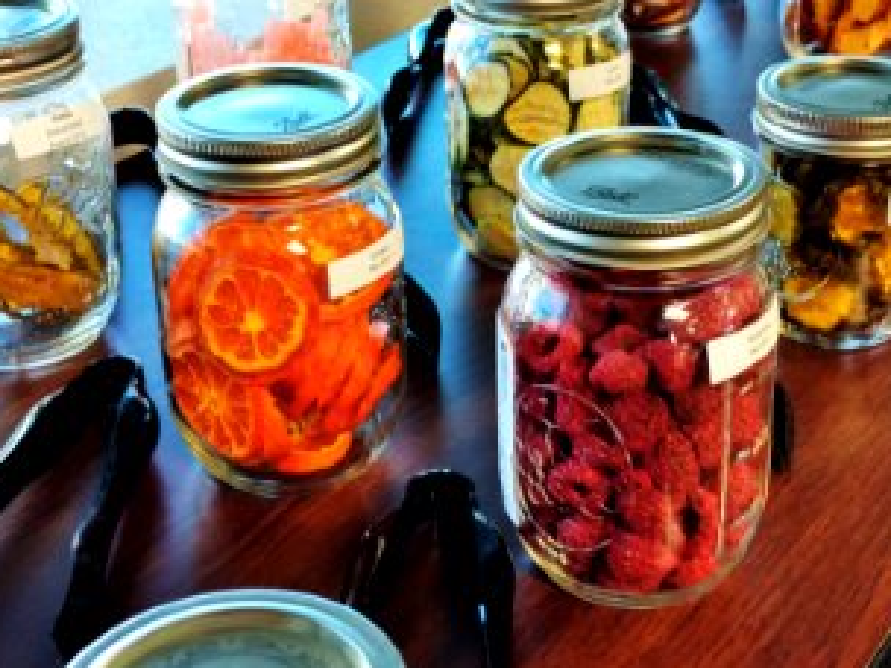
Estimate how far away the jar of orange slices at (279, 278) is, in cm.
72.2
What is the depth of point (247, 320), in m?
0.708
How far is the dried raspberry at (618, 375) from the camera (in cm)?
64.4
